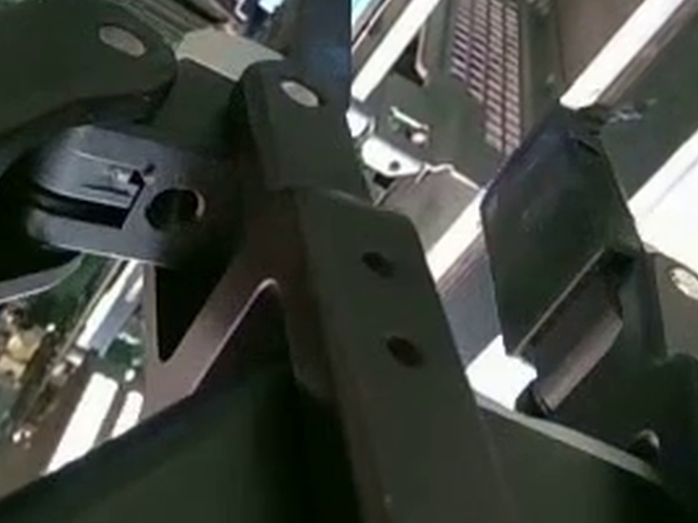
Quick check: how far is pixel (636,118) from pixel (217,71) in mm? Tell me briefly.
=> Looks like 137 mm.
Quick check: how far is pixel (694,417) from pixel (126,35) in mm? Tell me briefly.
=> Looks like 67 mm.
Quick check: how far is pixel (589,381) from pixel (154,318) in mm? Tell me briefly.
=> Looks like 49 mm.
